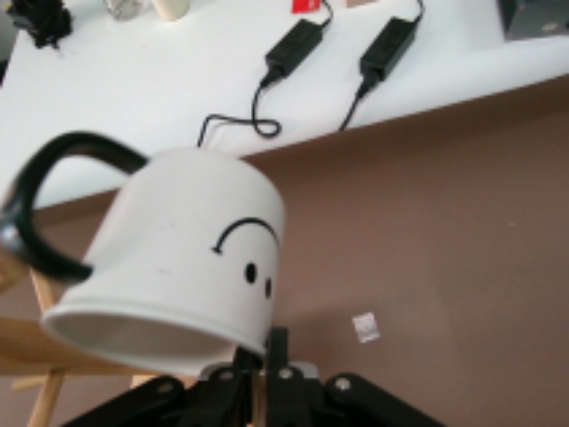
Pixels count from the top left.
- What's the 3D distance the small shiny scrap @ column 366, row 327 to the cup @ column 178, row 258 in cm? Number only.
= 32.6
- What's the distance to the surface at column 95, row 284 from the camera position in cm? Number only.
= 12.0
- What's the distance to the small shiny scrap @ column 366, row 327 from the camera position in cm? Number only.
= 40.2
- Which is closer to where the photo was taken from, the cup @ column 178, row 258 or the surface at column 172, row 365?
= cup @ column 178, row 258
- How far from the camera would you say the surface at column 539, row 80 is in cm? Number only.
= 49.8
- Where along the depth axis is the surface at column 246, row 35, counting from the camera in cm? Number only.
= 67.5
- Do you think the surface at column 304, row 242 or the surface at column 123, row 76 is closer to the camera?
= surface at column 304, row 242
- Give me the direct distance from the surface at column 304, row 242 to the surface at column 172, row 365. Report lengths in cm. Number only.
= 30.1
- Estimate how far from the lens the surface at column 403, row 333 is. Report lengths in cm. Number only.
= 39.1
